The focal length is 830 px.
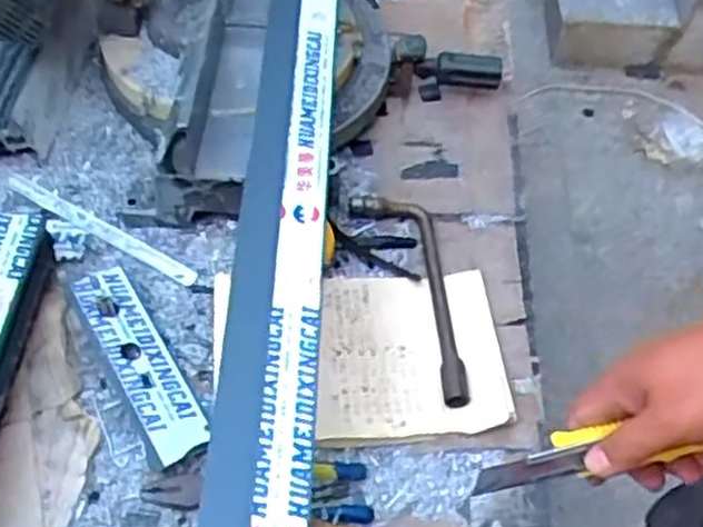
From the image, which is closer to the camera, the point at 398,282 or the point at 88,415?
the point at 88,415

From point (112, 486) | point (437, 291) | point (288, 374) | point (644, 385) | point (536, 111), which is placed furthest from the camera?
point (536, 111)

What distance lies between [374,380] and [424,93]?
1.328ft

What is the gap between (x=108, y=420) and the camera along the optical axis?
0.759 m

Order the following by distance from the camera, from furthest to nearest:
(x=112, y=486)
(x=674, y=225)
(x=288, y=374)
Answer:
(x=674, y=225)
(x=112, y=486)
(x=288, y=374)

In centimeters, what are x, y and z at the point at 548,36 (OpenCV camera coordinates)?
(54.2, -62.4, 228.6)

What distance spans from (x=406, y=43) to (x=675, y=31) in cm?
146.6

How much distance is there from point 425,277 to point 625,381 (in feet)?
1.128

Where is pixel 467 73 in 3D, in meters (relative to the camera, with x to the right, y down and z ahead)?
(0.138, -0.224, 0.986)

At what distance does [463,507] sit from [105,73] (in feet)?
2.075

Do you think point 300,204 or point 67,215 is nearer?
point 300,204

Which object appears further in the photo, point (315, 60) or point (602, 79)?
point (602, 79)

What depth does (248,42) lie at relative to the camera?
3.132ft

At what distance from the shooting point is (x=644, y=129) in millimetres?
2092

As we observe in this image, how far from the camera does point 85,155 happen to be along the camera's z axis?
92.5 cm

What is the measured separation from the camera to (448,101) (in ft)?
3.256

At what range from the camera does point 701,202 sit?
1.909 m

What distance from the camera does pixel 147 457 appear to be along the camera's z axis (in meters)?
0.722

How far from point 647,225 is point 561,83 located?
514 millimetres

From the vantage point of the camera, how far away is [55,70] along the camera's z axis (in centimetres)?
95.7

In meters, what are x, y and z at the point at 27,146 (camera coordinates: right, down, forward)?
(-0.349, -0.126, 0.898)

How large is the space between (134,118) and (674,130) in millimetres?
1580

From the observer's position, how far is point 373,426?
73.2 centimetres
